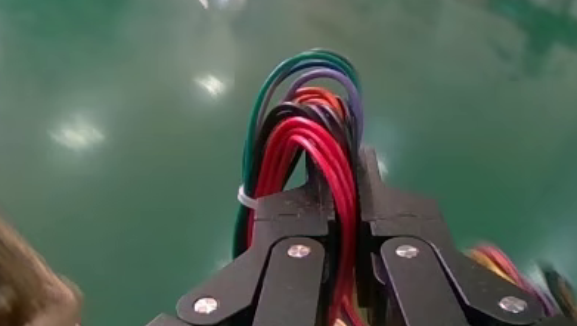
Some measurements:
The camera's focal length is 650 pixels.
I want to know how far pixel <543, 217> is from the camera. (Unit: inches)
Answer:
108.7 inches.
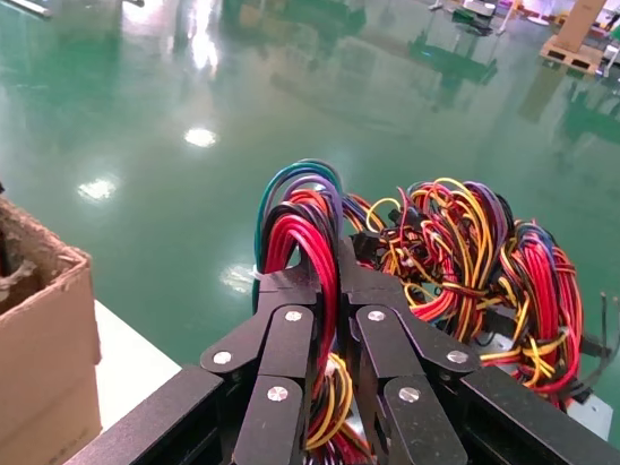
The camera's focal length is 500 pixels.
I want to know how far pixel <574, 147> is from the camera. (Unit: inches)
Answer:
157.2 inches.
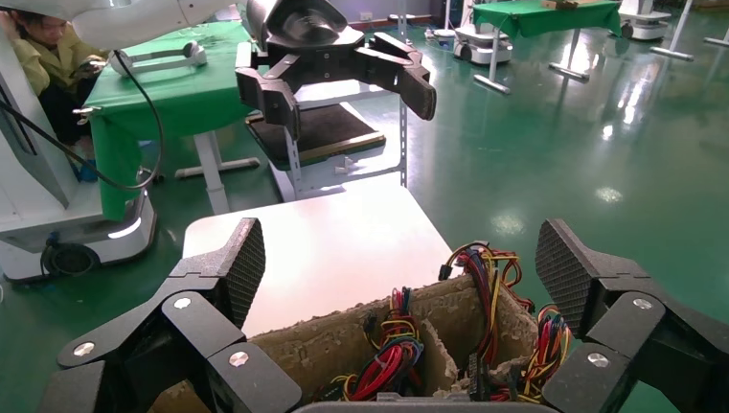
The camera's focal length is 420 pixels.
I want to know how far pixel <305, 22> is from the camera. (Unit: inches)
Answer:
13.3 inches.
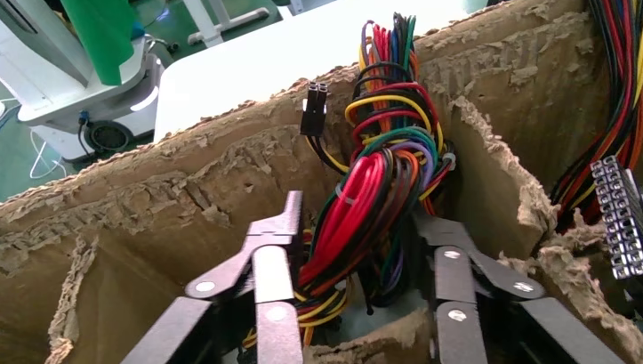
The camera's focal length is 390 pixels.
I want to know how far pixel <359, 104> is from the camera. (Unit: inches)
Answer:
6.2 inches.
